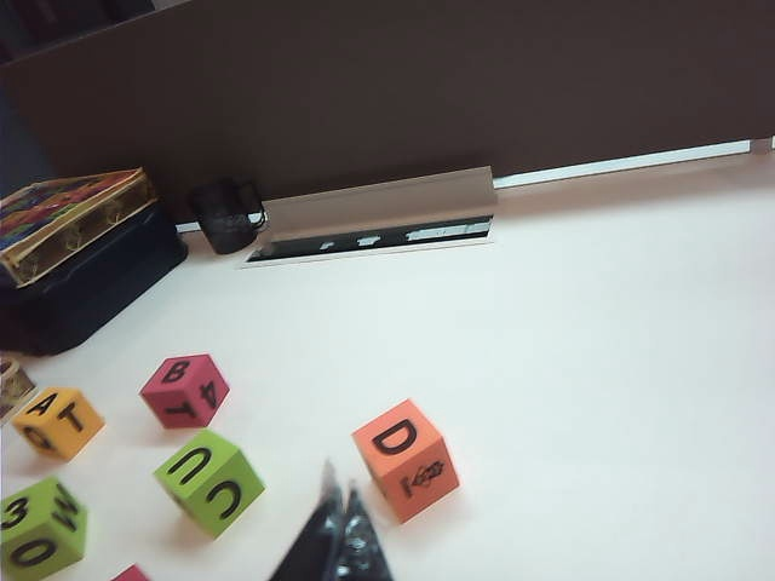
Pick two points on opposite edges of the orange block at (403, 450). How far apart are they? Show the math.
Physical span ≈ 7.0 cm
Edge pixels: (381, 415), (435, 502)
Span in pixels = √((435 − 381)² + (502 − 415)²) = 102 px
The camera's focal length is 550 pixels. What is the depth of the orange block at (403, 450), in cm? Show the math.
Depth = focal length × physical span / span in pixels = 550 × 7.0 / 102 = 37.7 cm
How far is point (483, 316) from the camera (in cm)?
55.5
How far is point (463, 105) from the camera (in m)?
0.73
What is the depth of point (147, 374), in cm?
64.5
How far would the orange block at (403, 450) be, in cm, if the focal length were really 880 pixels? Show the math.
Depth = focal length × physical span / span in pixels = 880 × 7.0 / 102 = 60.4 cm
